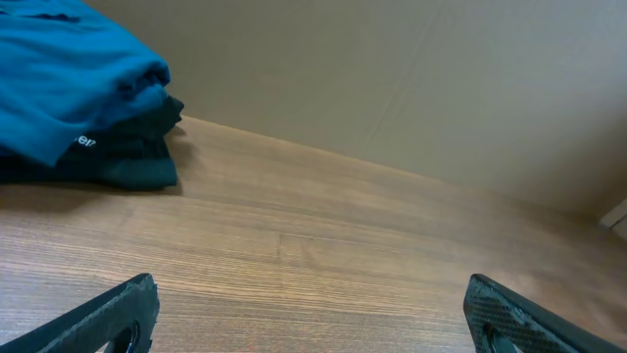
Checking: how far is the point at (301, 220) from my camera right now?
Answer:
~16.9 inches.
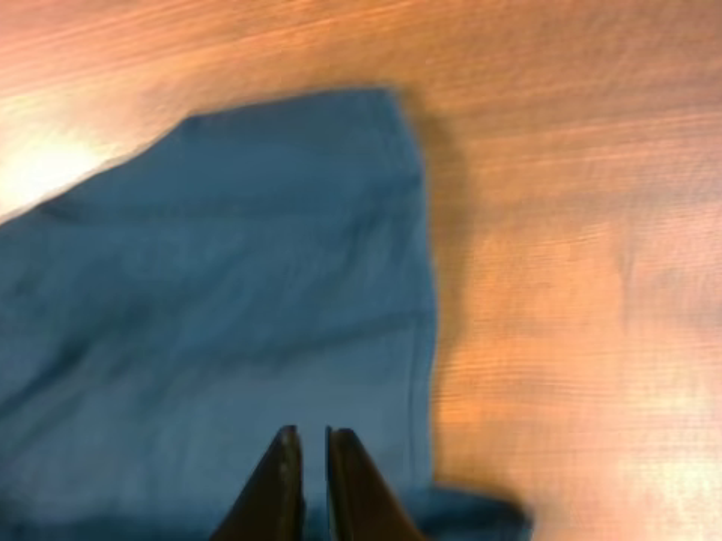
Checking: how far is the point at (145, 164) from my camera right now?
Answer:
~10.1 inches.
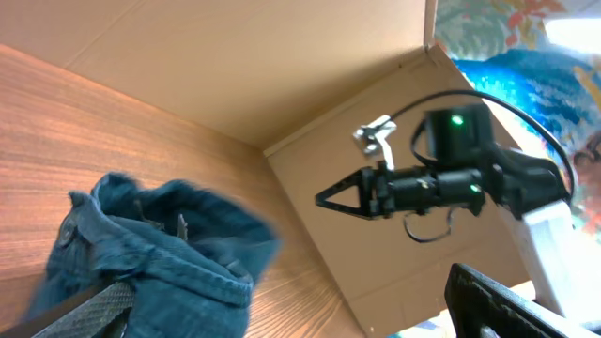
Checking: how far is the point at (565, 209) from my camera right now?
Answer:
~13.9 inches.
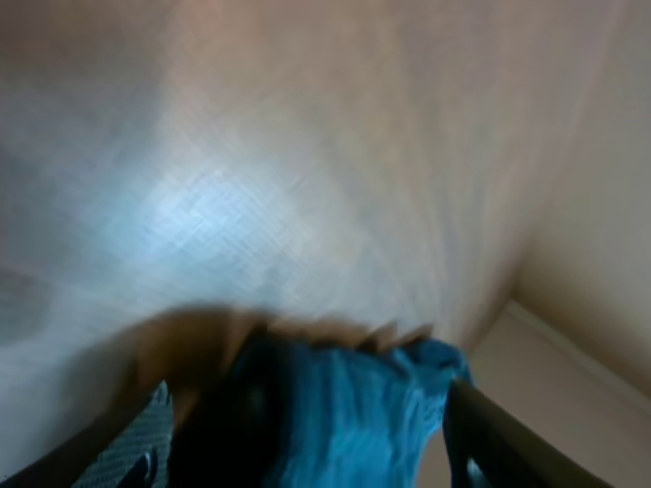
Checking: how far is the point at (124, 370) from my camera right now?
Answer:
~4.6 inches.
